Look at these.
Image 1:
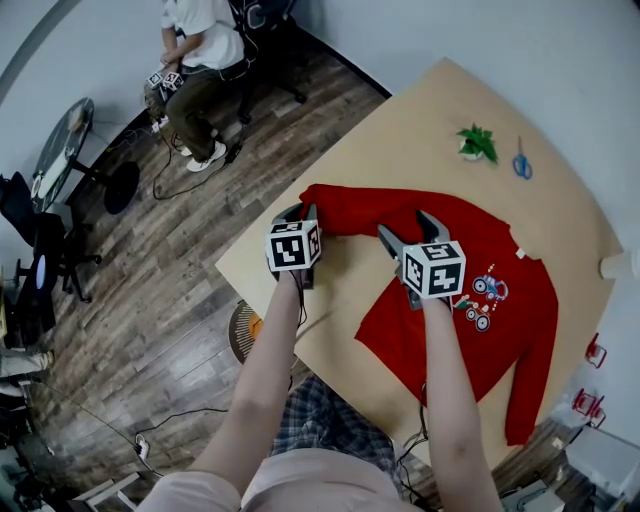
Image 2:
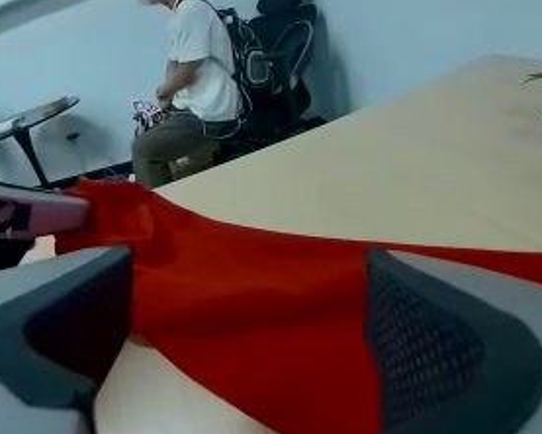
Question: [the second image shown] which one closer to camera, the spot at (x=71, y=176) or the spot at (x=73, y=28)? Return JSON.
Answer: {"estimate": "spot at (x=73, y=28)"}

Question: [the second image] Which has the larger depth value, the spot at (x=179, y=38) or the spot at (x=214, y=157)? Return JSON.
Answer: {"estimate": "spot at (x=214, y=157)"}

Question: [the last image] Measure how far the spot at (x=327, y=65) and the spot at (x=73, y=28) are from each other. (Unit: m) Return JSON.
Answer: {"estimate_m": 1.68}

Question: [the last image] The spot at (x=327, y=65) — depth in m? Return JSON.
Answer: {"estimate_m": 1.57}

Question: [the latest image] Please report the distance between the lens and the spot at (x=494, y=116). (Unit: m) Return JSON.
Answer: {"estimate_m": 0.31}

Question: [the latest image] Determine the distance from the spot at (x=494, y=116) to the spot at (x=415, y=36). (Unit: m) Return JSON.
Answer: {"estimate_m": 0.76}

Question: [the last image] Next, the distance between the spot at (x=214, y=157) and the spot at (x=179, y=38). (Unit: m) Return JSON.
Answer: {"estimate_m": 0.90}

